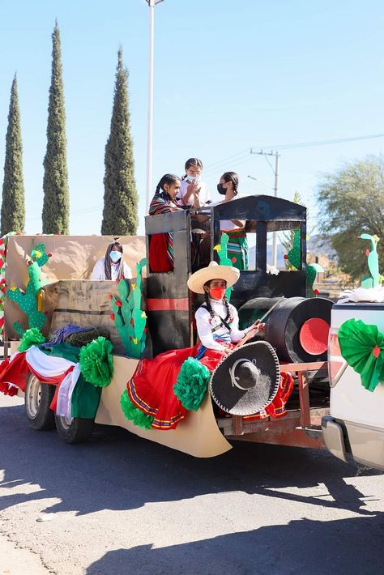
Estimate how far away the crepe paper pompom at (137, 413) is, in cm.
607.4
